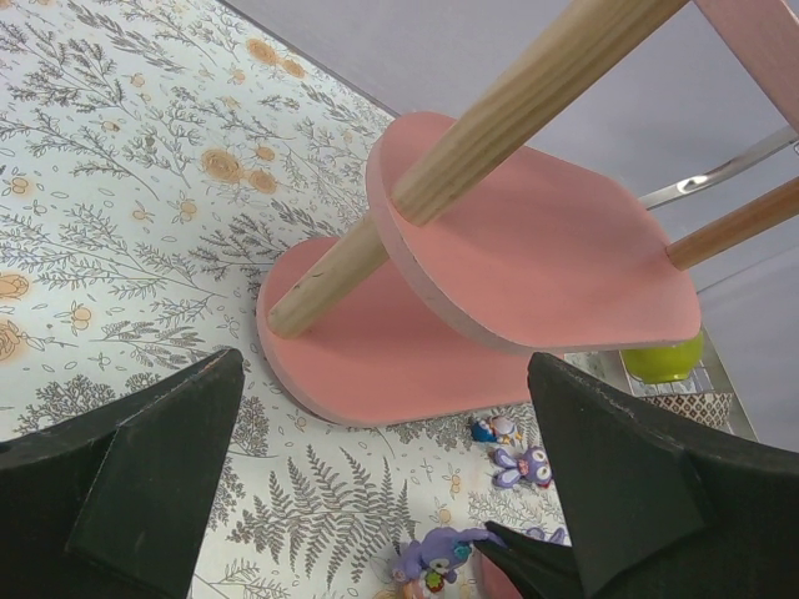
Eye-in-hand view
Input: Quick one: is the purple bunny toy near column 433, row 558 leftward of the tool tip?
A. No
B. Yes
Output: A
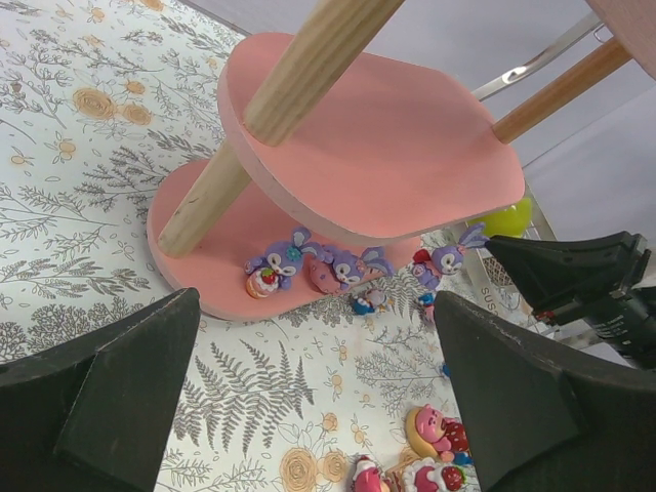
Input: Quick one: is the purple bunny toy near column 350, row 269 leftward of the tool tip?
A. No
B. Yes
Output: A
